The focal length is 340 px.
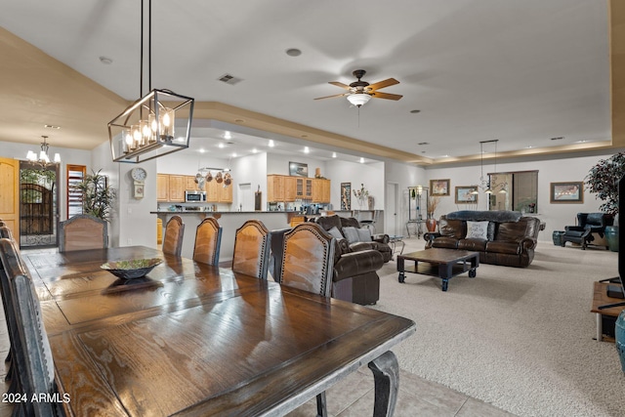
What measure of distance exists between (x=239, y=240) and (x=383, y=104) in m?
3.89

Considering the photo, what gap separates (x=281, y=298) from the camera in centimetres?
169

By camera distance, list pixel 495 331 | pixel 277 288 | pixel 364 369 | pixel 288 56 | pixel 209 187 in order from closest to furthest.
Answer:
pixel 277 288 < pixel 364 369 < pixel 495 331 < pixel 288 56 < pixel 209 187

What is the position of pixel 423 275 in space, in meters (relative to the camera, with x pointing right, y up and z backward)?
(1.69, -1.03, -5.23)

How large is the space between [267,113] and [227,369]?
17.8ft

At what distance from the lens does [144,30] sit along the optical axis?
121 inches

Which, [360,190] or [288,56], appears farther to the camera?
[360,190]

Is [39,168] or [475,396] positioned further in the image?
[39,168]

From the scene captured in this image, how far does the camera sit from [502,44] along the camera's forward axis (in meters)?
3.44

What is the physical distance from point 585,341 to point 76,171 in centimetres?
960

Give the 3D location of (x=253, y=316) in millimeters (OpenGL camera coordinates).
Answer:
(-244, -447, -1409)

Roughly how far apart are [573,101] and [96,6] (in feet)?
20.7

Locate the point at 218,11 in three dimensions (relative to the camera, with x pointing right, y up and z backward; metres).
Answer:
(-0.77, 1.62, -2.80)

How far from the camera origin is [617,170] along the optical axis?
423cm

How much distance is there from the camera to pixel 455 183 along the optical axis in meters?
11.7

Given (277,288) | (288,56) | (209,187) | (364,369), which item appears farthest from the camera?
(209,187)

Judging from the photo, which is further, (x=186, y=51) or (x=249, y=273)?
(x=186, y=51)

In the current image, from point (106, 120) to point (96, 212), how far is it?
184 centimetres

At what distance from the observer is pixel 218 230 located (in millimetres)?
2680

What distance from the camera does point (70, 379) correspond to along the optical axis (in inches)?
36.0

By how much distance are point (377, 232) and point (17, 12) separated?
9.16 metres

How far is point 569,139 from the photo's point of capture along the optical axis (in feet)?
27.3

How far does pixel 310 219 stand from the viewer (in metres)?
8.06
